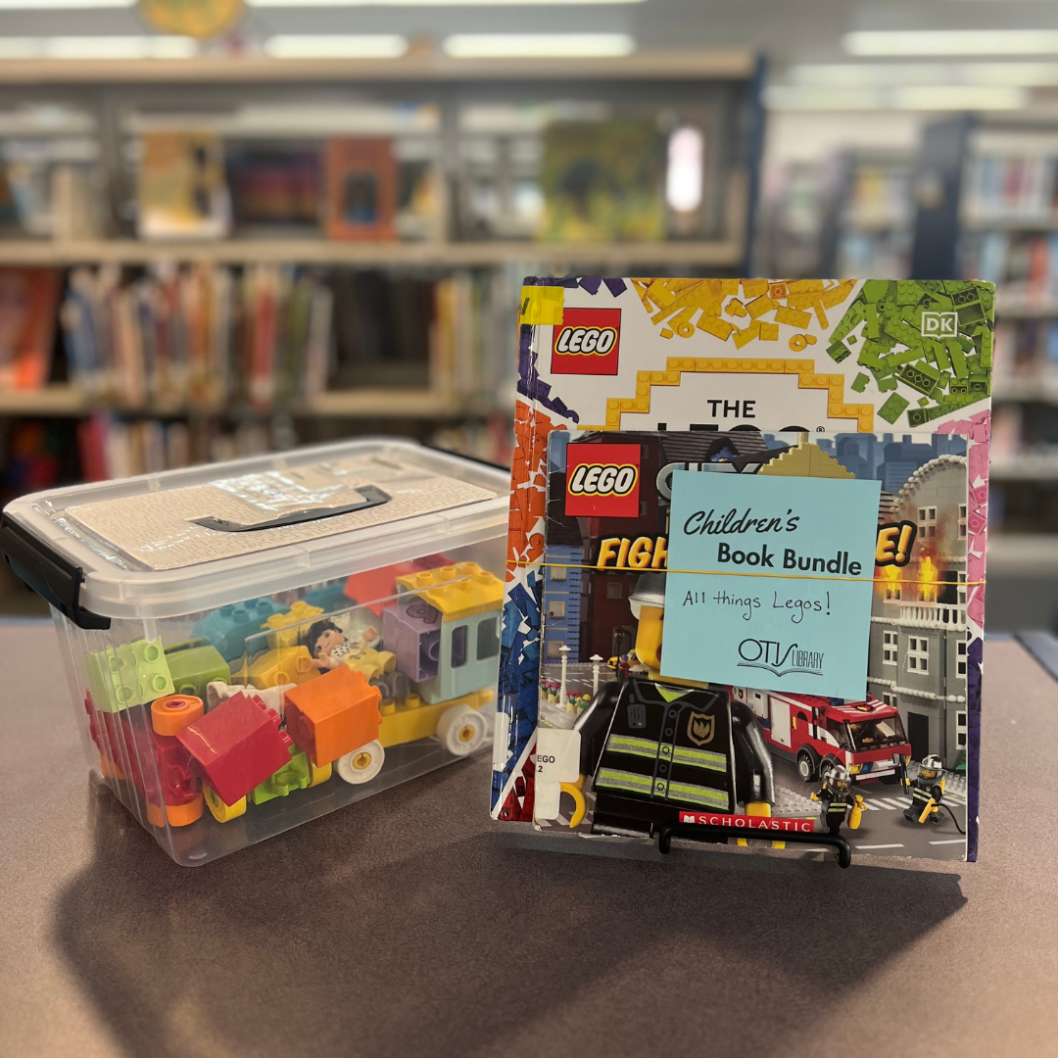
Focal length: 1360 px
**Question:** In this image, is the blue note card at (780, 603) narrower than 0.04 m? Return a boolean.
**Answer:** False

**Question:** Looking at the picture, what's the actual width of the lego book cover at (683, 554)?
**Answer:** Around 0.233 m

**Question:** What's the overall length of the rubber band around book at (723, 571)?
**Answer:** Around 0.227 m

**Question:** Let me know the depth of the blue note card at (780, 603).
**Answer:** Around 0.663 m

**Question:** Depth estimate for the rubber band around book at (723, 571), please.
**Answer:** Around 0.667 m

